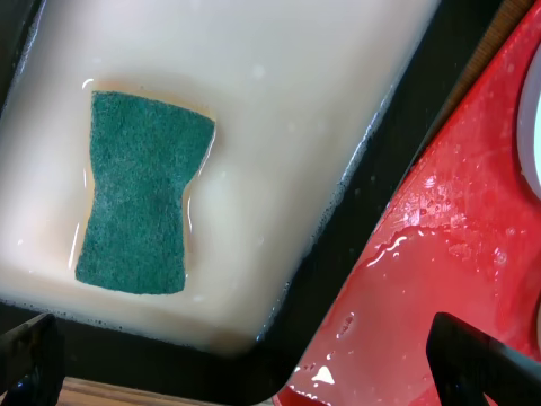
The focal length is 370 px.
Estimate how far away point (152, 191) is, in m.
0.180
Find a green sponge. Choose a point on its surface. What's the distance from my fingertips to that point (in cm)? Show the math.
Where the fingertips would meet: at (241, 333), depth ≈ 9.5 cm
Green sponge: at (139, 192), depth ≈ 17.9 cm
Ahead = object depth - fingertip depth = 17.9 - 9.5 = 8.4 cm
Right of the fingertips ≈ -5.1 cm
Down from the fingertips ≈ -4.0 cm
Distance = √(ahead² + right² + down²) = √(8.4² + (-5.1)² + (-4.0)²) = 10.6 cm
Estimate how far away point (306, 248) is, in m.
0.220
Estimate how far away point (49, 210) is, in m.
0.178
